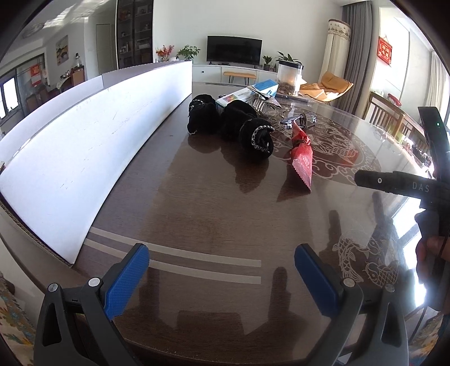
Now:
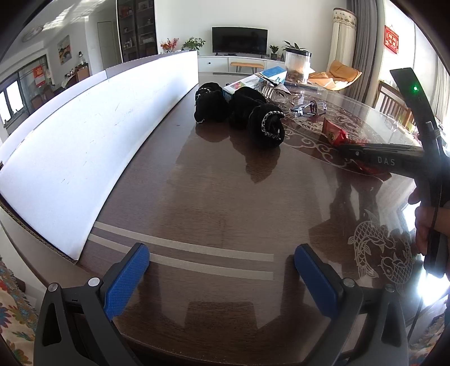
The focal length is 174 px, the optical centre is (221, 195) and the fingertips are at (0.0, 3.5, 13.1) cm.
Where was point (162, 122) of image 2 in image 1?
[156, 132]
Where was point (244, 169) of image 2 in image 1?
[233, 180]
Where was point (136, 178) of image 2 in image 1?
[131, 187]
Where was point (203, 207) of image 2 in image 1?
[193, 216]
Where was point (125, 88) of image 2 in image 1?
[124, 98]
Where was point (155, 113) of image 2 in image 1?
[149, 123]
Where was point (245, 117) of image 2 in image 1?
[236, 130]
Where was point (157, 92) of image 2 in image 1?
[152, 102]
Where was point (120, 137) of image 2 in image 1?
[116, 146]
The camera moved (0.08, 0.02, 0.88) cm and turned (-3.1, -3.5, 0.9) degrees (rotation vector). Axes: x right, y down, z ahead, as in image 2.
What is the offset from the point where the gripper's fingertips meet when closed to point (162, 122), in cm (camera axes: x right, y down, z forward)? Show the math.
Same point in image 1: (156, 132)
Lens distortion: too large to triangulate
Depth by eye ≈ 24.3 cm
Right of the camera ≈ -9.1 cm
Down from the camera ≈ -11.4 cm
Offset = (right, down, depth) − fingertips = (-9.1, -11.4, 24.3) − (0.0, 3.5, 13.1) = (-9.1, -14.9, 11.2) cm
Between the fingers? no
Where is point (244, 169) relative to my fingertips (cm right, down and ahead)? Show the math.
Same point in image 1: (233, 180)
Lens distortion: small
Corrected for the turn = (233, 180) rotated by (3.1, 3.5, -0.9) degrees = (244, 170)
Shift in y = 170 − 169 = 1 px, too small to triangulate
Depth by eye ≈ 17.1 cm
Right of the camera = (x − centre x) × depth ÷ focal length = (244 − 221) × 17.1 ÷ 174 = 2.3 cm
Down from the camera = (y − centre y) × depth ÷ focal length = (169 − 195) × 17.1 ÷ 174 = -2.6 cm
Offset = (right, down, depth) − fingertips = (2.3, -2.6, 17.1) − (0.0, 3.5, 13.1) = (2.3, -6.1, 4.0) cm
Between the fingers? no
